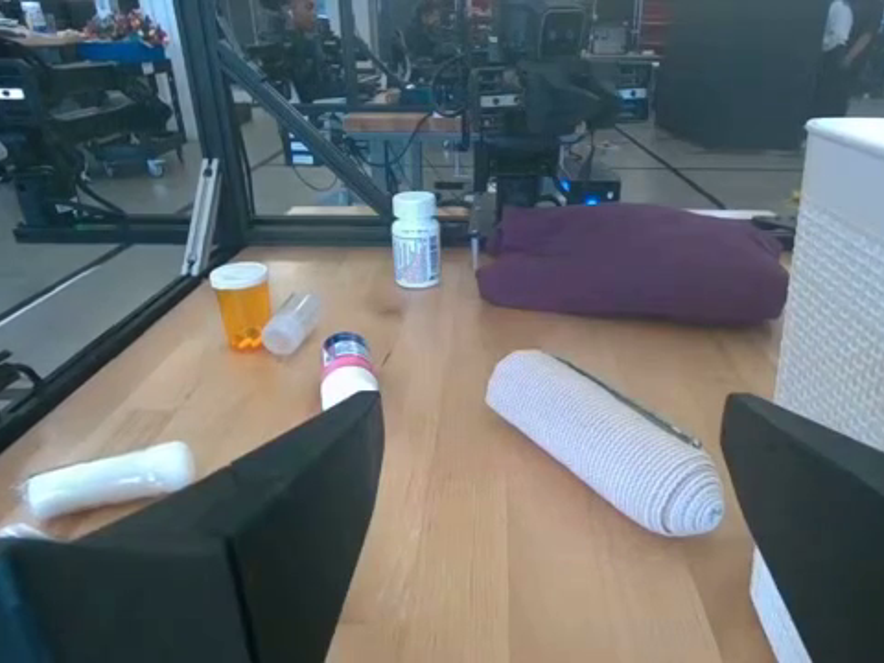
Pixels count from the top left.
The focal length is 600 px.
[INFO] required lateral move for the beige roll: Right
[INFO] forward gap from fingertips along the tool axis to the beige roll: 19.1 cm
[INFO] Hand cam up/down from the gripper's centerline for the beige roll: Down
